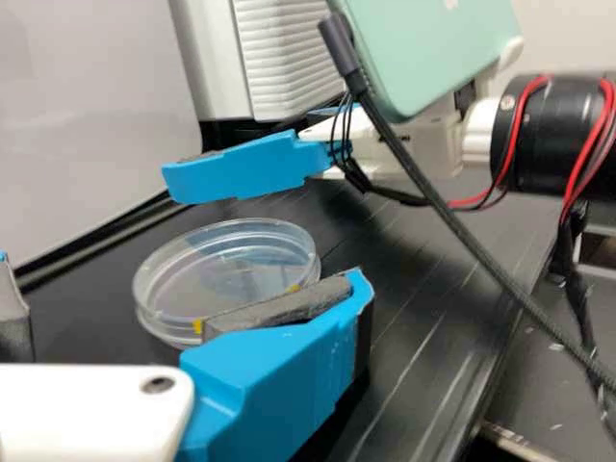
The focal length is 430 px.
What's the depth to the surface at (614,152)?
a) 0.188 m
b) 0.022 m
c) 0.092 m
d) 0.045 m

a) 0.188 m

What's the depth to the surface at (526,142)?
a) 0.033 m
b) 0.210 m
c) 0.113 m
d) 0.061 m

b) 0.210 m

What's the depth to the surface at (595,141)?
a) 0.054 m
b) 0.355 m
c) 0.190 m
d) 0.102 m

c) 0.190 m

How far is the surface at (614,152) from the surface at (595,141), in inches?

0.4 in

